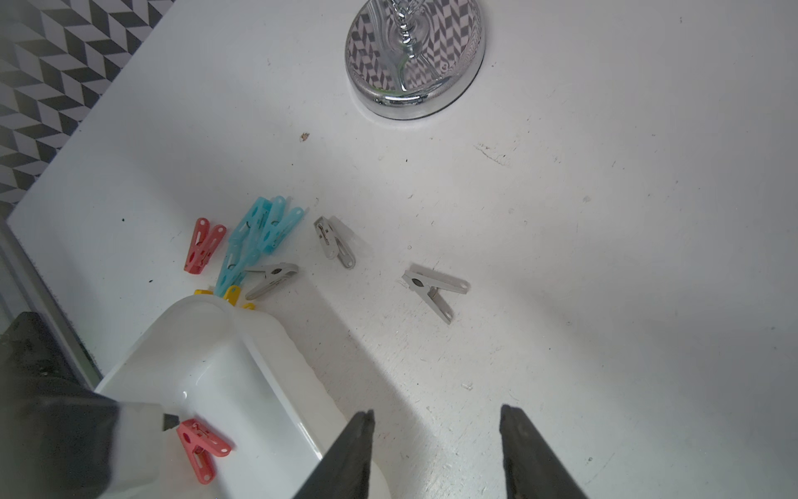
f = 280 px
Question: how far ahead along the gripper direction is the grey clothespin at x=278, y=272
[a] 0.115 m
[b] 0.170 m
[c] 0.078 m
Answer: [b] 0.170 m

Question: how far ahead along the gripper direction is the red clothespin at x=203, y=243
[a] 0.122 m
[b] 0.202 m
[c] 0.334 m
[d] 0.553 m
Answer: [b] 0.202 m

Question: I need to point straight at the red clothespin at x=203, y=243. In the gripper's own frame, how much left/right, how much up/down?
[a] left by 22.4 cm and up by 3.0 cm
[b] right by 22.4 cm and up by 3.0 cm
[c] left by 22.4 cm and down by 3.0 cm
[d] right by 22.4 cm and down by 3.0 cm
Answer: [c] left by 22.4 cm and down by 3.0 cm

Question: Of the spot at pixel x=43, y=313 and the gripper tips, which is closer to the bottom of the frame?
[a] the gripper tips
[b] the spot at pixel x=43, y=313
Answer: [a] the gripper tips

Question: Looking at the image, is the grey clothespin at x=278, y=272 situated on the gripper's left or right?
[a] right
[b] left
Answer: [b] left

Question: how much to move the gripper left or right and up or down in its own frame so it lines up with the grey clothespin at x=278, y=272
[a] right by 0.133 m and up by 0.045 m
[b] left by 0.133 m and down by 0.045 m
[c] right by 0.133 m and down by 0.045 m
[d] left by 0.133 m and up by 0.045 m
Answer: [b] left by 0.133 m and down by 0.045 m

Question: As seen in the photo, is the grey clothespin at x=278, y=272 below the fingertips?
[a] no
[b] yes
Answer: [a] no

